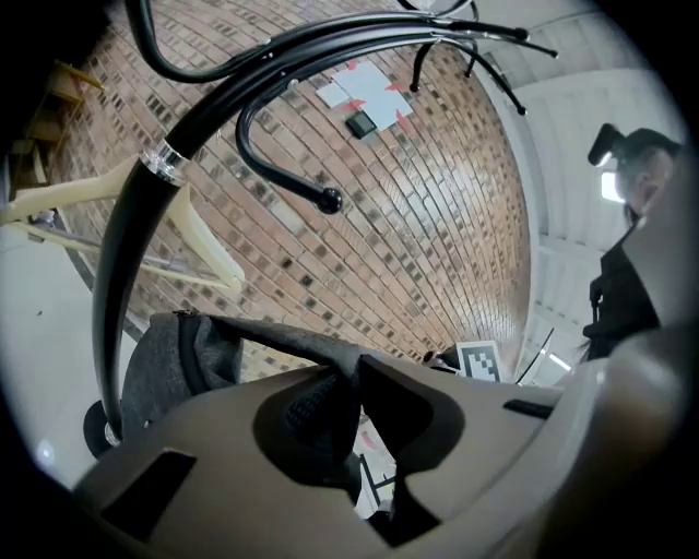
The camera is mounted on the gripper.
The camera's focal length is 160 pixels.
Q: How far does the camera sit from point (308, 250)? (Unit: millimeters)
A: about 560 mm
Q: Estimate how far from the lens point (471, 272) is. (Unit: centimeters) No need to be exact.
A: about 86 cm
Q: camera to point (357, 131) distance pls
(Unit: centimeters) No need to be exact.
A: about 45 cm
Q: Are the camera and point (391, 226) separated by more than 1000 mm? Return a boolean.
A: false
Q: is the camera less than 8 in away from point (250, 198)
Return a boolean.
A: false
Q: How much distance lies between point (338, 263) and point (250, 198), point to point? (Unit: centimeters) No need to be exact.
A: about 37 cm
